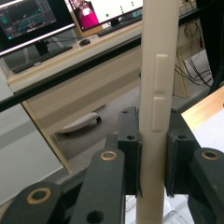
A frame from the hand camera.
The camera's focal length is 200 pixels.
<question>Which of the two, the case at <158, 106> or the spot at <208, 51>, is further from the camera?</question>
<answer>The spot at <208, 51>.</answer>
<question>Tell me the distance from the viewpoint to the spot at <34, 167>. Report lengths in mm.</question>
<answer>1380 mm.</answer>
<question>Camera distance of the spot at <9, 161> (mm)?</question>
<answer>1297 mm.</answer>
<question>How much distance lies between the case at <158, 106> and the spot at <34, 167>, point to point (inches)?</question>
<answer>57.1 in.</answer>
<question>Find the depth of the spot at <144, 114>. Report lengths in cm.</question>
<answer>8.3 cm.</answer>
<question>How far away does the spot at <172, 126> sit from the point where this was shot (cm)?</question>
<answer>8.6 cm.</answer>
